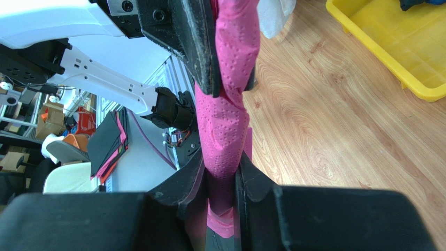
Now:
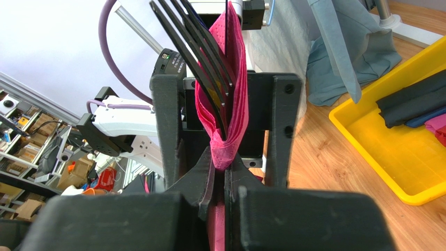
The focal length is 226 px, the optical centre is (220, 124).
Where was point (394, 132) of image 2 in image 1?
[410, 16]
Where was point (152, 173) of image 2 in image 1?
[123, 108]
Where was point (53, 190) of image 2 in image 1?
[33, 141]
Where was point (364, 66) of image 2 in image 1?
out of view
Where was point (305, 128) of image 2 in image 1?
[293, 30]
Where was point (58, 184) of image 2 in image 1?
[36, 134]
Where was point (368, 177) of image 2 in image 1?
[372, 77]
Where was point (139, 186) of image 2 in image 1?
[111, 123]
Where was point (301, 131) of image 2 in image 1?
[289, 34]
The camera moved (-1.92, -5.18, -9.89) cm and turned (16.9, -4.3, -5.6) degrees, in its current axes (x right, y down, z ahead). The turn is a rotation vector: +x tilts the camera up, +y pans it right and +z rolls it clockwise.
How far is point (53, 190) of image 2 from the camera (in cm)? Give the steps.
In image 1: (33, 141)
Lens distortion: small
With the camera's turn undone = (33, 141) rotated by (-16.9, 4.3, 5.6) degrees = (47, 190)
Parallax in x = 47 - 53 = -6 px, too small to triangulate
Depth by eye: about 351.4 cm
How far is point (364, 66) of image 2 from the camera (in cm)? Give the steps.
In image 1: out of view, so can't triangulate
Depth by eye: about 58.7 cm
